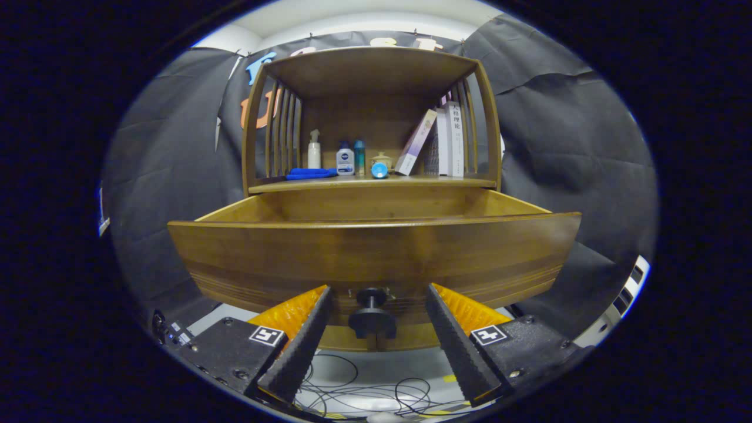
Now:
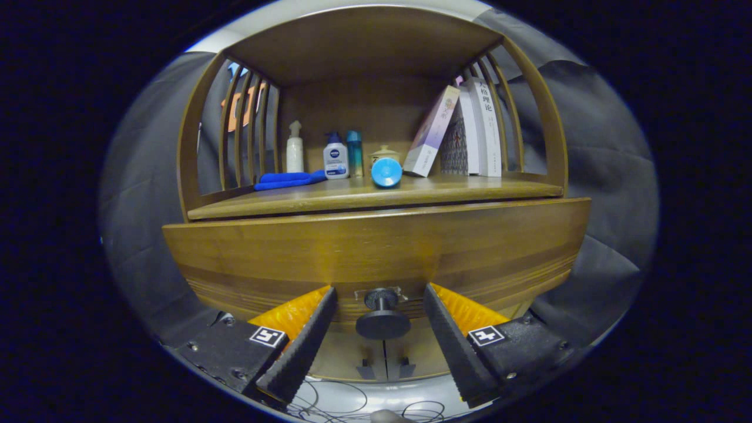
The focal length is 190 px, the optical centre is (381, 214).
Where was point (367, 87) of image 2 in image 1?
[371, 104]
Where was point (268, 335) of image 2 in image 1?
on the gripper
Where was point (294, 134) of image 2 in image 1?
[313, 139]
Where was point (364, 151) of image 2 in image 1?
[366, 156]
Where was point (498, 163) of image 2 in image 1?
[461, 167]
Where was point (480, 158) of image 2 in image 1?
[448, 163]
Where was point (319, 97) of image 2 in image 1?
[333, 111]
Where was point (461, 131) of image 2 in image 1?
[436, 144]
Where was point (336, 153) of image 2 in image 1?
[346, 156]
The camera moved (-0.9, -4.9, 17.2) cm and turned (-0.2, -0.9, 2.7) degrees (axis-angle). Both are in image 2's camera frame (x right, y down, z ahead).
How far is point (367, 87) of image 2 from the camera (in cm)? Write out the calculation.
In image 1: (371, 104)
Lens distortion: too large to triangulate
Depth by eye ≈ 43.3 cm
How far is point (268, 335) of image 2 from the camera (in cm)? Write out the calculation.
In image 1: it moves with the camera, so can't triangulate
Depth by eye ≈ 5.8 cm
